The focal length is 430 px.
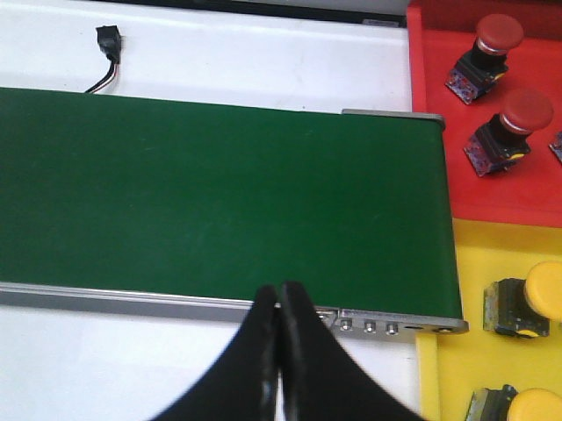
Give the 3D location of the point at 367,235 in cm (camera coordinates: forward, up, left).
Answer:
(28.7, -2.3, -5.9)

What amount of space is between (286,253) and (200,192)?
0.073 metres

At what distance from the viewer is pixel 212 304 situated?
0.269 metres

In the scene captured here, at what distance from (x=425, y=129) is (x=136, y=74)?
0.920ft

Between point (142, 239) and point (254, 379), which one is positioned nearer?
point (254, 379)

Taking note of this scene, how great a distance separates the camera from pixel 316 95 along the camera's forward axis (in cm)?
42.4

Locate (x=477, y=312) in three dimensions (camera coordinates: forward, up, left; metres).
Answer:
(0.332, -0.085, -0.152)

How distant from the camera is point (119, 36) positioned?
1.457ft

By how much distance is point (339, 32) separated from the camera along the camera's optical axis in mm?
462

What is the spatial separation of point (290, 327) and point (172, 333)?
259 millimetres

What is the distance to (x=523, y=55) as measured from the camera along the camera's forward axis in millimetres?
449

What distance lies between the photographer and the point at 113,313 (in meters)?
0.323

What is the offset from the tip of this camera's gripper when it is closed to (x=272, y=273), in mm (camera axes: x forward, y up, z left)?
(159, -14, 6)

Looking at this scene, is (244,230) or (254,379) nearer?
(254,379)

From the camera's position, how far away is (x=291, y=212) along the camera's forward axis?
29.4 centimetres

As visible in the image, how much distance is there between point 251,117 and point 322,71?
0.477ft

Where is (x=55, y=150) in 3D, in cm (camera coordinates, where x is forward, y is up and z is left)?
(31.0, 3.6, 15.8)

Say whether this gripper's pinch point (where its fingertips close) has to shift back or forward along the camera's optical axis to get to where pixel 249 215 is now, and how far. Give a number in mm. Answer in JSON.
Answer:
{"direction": "forward", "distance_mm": 176}

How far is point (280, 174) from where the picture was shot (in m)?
0.306

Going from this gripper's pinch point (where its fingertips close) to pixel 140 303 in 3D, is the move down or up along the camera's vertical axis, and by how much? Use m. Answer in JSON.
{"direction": "down", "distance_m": 0.033}

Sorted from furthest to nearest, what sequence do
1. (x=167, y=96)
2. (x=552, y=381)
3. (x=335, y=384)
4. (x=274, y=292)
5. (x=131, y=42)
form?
(x=131, y=42) > (x=167, y=96) > (x=552, y=381) > (x=274, y=292) > (x=335, y=384)

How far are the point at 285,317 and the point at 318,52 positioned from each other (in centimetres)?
40.0

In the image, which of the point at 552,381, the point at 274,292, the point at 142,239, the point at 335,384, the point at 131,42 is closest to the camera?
the point at 335,384

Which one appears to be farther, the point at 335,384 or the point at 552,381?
the point at 552,381

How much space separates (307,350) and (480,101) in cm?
40.9

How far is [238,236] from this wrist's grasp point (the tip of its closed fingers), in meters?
0.172

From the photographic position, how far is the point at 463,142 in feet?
1.312
